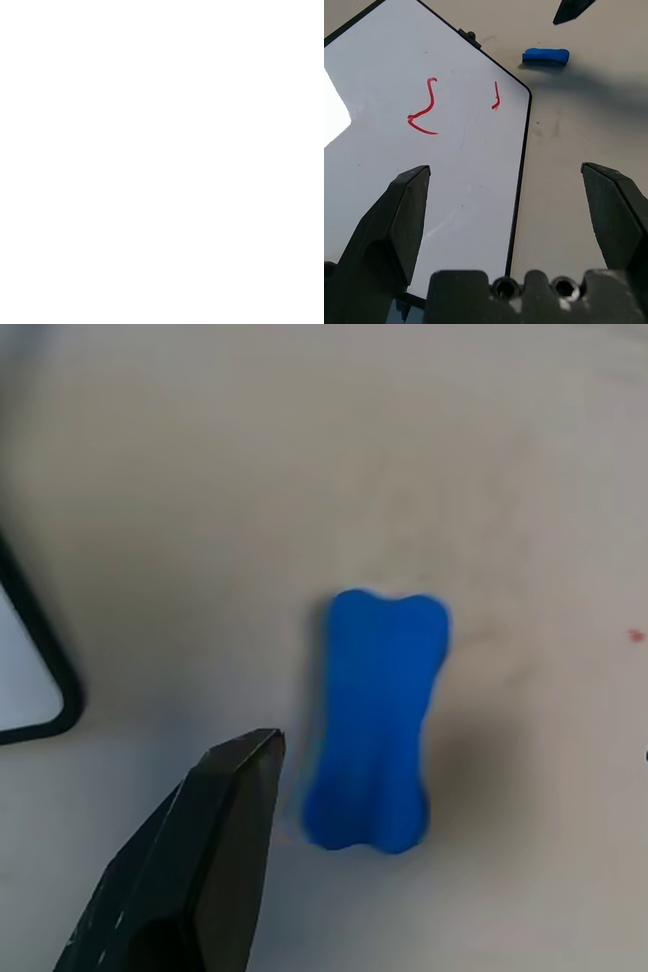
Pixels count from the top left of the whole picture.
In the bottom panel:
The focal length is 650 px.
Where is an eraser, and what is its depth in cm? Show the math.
Position in the image: (374, 722)
Opposite edges: (354, 844), (385, 596)
Apparent span = √((385 − 354)² + (844 − 596)²) = 250 px
Actual span ≈ 6.3 cm
Depth = focal length × actual span / apparent span = 650 × 6.3 / 250 = 16.4 cm
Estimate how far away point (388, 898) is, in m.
0.164
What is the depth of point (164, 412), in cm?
18.1
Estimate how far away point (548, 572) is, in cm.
16.9
